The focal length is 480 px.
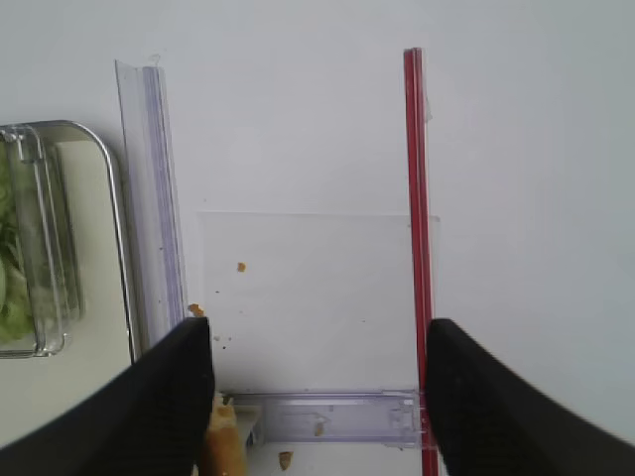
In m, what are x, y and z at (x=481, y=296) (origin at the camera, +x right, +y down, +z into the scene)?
(0.102, 0.046, 0.306)

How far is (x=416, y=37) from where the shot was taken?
0.291 metres

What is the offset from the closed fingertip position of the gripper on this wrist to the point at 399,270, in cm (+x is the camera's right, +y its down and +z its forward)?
(5.1, -0.3, 19.0)

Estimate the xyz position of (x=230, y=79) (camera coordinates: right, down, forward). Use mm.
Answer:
(-56, -90, 305)

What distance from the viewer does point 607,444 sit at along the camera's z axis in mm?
68

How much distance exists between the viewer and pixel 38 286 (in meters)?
0.300

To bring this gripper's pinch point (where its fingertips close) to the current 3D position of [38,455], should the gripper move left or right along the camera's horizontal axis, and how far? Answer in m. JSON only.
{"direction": "left", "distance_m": 0.037}

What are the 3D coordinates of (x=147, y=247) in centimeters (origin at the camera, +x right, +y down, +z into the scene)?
(-11.5, 1.6, 32.4)

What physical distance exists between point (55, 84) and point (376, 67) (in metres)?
0.207

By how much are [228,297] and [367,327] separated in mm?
94

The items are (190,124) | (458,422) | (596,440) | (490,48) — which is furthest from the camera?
(190,124)

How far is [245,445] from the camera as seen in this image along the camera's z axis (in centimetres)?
28.6

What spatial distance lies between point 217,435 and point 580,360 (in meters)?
0.224

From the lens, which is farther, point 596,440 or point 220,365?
point 220,365

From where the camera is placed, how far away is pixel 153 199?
1.048 ft

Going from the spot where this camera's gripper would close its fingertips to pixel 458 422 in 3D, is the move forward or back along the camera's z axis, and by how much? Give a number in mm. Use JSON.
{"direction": "back", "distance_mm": 23}

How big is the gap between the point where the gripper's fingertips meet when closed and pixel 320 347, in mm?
207

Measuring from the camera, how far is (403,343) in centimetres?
31.5

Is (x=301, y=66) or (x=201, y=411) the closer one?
(x=201, y=411)

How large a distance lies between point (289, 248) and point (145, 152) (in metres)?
0.112

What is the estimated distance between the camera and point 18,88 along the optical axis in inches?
12.58

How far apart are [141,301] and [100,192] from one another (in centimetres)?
7.7

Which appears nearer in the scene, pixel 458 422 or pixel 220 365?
pixel 458 422

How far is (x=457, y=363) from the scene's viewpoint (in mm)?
95

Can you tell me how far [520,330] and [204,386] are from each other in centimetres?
25.0

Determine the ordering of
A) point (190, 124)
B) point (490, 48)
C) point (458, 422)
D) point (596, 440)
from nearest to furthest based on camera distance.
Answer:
point (596, 440), point (458, 422), point (490, 48), point (190, 124)

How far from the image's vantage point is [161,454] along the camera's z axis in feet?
0.283
